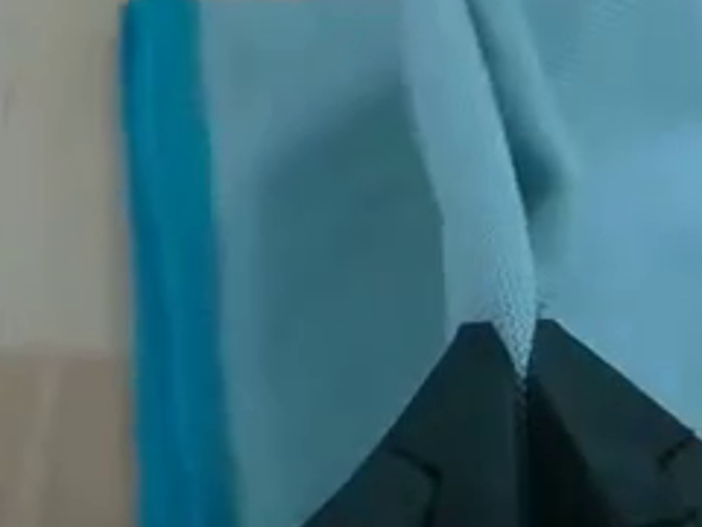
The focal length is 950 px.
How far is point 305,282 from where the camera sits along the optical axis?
0.493 ft

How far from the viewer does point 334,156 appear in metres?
0.158

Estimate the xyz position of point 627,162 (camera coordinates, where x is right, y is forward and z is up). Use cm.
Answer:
(4.4, 14.8, 1.6)

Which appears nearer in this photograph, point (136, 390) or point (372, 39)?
point (136, 390)

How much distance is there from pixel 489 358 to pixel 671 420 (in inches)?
0.81

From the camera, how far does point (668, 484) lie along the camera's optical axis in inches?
2.67

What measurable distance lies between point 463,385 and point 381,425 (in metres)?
0.060

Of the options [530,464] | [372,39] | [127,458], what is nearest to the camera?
[530,464]

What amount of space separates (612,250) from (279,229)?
0.053 meters

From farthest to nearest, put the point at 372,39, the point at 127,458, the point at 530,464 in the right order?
the point at 372,39, the point at 127,458, the point at 530,464

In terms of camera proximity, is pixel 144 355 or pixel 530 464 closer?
pixel 530 464

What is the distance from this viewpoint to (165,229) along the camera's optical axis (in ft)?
0.492

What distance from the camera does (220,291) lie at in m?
0.148

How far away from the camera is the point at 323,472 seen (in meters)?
0.142

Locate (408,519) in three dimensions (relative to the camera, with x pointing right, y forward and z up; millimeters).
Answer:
(4, 64, -17)

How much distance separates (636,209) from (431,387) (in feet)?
0.251

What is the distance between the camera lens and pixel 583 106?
0.466 ft

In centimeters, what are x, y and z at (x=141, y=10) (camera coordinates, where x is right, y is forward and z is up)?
(-3.6, 16.2, 4.3)

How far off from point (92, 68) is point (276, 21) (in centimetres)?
3.2

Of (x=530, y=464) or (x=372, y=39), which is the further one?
(x=372, y=39)

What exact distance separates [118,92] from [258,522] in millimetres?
73

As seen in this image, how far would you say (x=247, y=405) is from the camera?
0.144m

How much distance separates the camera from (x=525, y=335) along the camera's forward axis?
0.098 m
